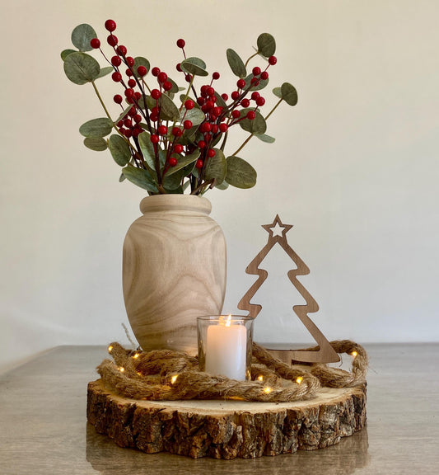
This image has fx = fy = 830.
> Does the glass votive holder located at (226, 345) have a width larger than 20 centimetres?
No.
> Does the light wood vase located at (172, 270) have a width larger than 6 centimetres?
Yes.
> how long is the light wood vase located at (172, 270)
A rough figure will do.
About 22 centimetres.
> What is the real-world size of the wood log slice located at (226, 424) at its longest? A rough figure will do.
About 31 centimetres.
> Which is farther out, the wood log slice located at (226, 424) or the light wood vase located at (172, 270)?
The light wood vase.
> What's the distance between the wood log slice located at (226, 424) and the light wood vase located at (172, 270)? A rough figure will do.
About 29 centimetres.
